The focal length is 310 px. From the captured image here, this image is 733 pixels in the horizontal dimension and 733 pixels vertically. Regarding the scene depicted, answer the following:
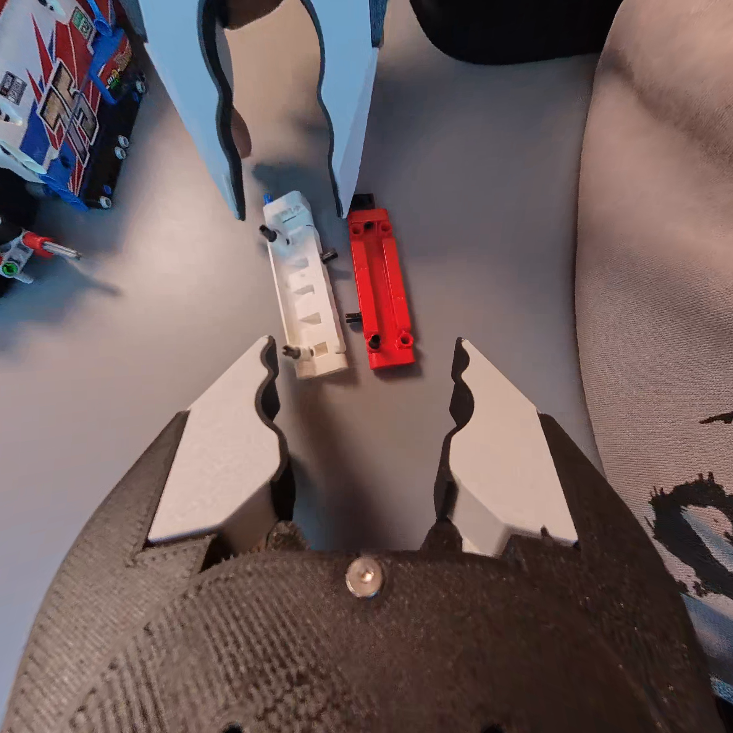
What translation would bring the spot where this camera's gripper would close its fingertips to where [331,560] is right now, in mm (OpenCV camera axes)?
(-6, 47, -101)

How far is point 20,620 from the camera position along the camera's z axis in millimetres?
125

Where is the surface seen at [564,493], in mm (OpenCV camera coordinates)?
(43, 28, 68)

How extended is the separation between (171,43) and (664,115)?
218 mm

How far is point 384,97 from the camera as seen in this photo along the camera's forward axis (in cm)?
19.9

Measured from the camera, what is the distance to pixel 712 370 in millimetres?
122

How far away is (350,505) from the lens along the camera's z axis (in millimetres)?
144

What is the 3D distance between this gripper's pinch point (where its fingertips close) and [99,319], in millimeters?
134

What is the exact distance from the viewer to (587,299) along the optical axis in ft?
0.536

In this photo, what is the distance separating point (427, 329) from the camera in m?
0.167

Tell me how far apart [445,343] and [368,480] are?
0.265ft

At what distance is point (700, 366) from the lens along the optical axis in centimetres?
12.5

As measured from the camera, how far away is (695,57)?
0.440 ft

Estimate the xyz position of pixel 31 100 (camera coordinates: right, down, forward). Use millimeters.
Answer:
(-147, -117, 135)

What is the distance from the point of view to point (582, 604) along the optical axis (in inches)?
1.99

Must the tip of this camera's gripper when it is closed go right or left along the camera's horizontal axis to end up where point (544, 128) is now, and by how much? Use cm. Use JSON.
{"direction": "right", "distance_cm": 11.7}

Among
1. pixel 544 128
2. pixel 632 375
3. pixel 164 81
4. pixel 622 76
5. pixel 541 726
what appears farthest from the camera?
pixel 544 128

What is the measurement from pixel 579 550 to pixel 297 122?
242 mm

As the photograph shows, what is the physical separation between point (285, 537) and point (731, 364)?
0.554ft

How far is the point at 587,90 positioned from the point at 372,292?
220 mm

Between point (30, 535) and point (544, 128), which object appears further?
point (544, 128)

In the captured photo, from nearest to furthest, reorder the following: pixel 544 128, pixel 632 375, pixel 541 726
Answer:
pixel 541 726 → pixel 632 375 → pixel 544 128

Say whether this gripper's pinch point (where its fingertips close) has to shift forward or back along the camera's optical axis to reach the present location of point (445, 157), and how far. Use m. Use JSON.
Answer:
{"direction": "forward", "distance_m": 0.040}

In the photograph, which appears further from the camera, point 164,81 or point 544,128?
point 544,128

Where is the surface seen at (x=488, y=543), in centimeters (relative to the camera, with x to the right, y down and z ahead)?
(2.6, 3.8, 6.5)

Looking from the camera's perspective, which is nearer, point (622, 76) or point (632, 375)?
point (632, 375)

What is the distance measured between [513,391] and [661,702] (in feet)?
0.223
